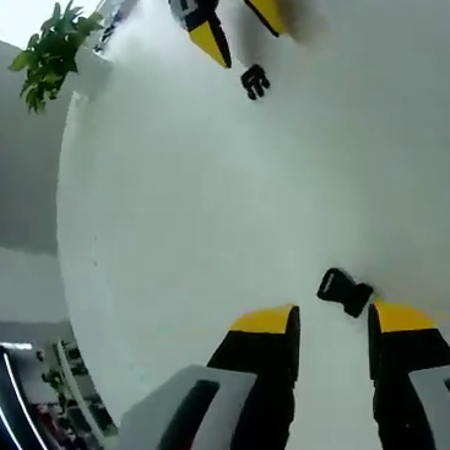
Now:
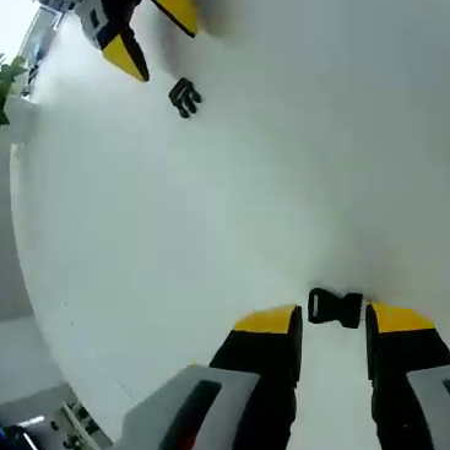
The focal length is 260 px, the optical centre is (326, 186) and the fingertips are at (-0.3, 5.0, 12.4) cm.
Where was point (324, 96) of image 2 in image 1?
[380, 105]
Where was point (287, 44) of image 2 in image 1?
[358, 56]
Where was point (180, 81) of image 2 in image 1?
[253, 67]
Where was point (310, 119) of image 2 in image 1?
[364, 123]
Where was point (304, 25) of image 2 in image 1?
[376, 41]
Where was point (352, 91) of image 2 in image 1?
[406, 105]
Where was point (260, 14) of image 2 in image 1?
[339, 25]
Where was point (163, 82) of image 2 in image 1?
[239, 66]
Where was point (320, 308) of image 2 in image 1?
[331, 286]
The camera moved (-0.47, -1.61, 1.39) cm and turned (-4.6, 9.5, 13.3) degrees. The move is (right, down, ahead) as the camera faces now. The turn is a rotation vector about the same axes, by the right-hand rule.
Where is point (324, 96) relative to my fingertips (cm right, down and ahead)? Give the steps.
Match in image 1: (380, 105)
Lens distortion: small
With the camera's turn undone = (380, 105) rotated by (4.6, -9.5, -13.3) degrees = (315, 77)
Shift in y = 77 - 96 = -19 px
Pixels from centre = 77 - 186 = -109 px
Depth = (focal length · move down - pixels from centre · move ahead) / shift = (260 · (-1.61) - (-109) · 1.39) / (-19) = (-418.6 - (-151.51)) / (-19) = -267.09 / (-19) = 14.1 cm
Right of the camera ≈ -0.1 cm
Down from the camera ≈ -5.1 cm
Offset = (right, down, depth) - fingertips = (-0.1, -5.1, 14.1) - (-0.3, 5.0, 12.4) = (0.2, -10.1, 1.7) cm
Between the fingers? no
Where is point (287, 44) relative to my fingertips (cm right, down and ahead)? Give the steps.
Match in image 1: (358, 56)
Lens distortion: too large to triangulate
Depth by eye ≈ 15.1 cm
Right of the camera ≈ -2.5 cm
Down from the camera ≈ -9.3 cm
Offset = (right, down, depth) - fingertips = (-2.5, -9.3, 15.1) - (-0.3, 5.0, 12.4) = (-2.2, -14.3, 2.7) cm
Between the fingers? no
